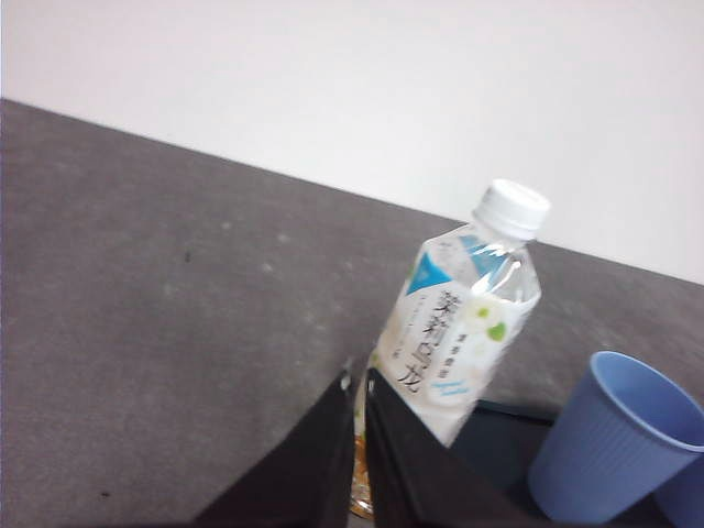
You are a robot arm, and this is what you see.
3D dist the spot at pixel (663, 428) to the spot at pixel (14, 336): 45.5 centimetres
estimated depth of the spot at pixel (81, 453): 28.8 centimetres
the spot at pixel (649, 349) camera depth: 65.2 centimetres
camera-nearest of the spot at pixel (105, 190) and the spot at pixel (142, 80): the spot at pixel (105, 190)
